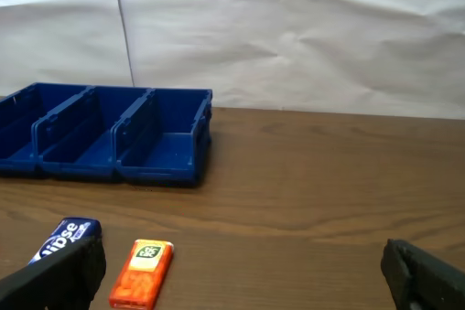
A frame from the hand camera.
* **claw alignment to the orange box near (136, 286):** 0.095 metres to the left / 0.148 metres down
* **sideways offset of the blue wrapper from fingertips:** 0.170 metres to the left
* **gripper advance to level with the blue wrapper:** 0.144 metres
* **fingers to the orange box near (136, 286) forward along the gripper's axis:** 0.091 metres
